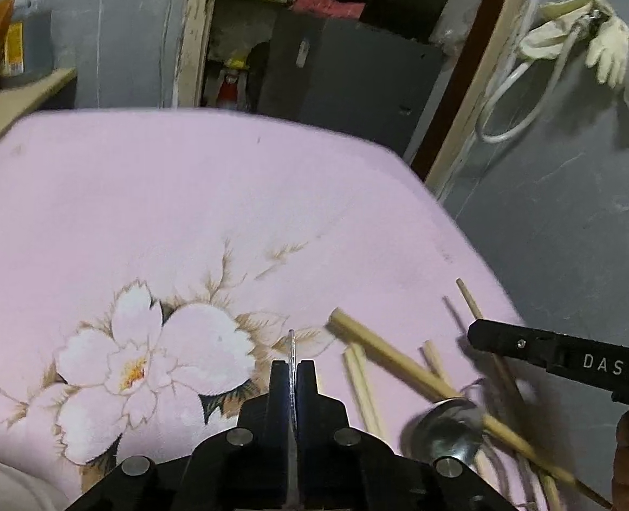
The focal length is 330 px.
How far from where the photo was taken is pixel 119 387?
12.0 centimetres

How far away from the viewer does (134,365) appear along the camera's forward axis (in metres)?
0.129

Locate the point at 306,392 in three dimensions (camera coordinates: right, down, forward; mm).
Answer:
(-2, 43, 99)

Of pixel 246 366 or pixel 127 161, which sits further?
pixel 127 161

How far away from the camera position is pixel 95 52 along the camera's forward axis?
43.2 cm

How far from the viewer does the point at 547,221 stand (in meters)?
0.691

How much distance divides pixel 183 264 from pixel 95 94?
57.0 centimetres

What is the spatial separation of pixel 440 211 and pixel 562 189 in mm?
593

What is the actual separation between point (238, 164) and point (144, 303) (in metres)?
0.153

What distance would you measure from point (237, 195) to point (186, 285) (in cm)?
9.1

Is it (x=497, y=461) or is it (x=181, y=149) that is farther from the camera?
(x=181, y=149)

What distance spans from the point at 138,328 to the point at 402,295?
0.161m

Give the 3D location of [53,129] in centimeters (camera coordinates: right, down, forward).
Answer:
(-26.1, -13.9, 24.5)

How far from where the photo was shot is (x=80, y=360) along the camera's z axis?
0.121 meters

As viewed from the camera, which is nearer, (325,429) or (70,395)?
(325,429)

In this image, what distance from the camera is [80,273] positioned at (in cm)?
15.4

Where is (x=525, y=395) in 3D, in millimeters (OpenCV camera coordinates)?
(146, 90, 177)

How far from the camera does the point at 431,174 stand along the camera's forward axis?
94.1cm

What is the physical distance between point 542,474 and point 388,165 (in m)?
0.331

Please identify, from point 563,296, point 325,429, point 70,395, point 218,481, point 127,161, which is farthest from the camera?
point 563,296

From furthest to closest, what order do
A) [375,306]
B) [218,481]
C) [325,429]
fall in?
1. [375,306]
2. [325,429]
3. [218,481]

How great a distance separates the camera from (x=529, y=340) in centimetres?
15.1

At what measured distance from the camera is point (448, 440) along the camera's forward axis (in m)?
0.127
